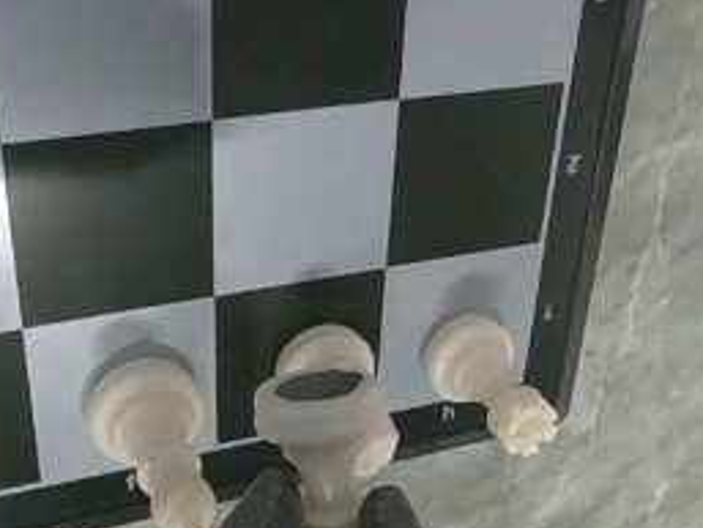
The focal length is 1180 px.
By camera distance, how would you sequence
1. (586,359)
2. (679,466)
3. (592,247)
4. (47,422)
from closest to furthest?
(47,422) < (592,247) < (586,359) < (679,466)

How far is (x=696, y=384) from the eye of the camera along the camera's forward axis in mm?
287

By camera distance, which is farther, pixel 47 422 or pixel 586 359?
pixel 586 359

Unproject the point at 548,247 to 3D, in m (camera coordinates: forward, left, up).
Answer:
(0.223, -0.037, 0.003)

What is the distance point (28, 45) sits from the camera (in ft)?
0.55

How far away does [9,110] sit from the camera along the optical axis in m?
0.17

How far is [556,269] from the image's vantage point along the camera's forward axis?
22.7 cm

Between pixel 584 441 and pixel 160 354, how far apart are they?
0.402ft

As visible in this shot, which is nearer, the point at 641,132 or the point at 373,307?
the point at 373,307

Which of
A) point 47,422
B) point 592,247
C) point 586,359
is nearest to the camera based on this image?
point 47,422

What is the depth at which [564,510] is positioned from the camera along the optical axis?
29.0cm

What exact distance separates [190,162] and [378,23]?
36 millimetres

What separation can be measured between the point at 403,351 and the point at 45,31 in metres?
0.09

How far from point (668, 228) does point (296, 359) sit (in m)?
0.10

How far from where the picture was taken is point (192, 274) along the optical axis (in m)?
0.20

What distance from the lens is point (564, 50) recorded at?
20.3cm

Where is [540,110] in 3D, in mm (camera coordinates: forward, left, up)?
(207, -33, 26)

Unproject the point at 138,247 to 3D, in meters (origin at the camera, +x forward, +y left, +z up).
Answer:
(0.189, 0.034, 0.002)

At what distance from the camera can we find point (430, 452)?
0.24 m

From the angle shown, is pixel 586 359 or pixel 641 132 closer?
pixel 641 132

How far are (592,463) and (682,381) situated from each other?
3.0 cm

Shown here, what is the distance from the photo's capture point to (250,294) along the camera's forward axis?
0.20 metres

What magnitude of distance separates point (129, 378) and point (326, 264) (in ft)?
0.13
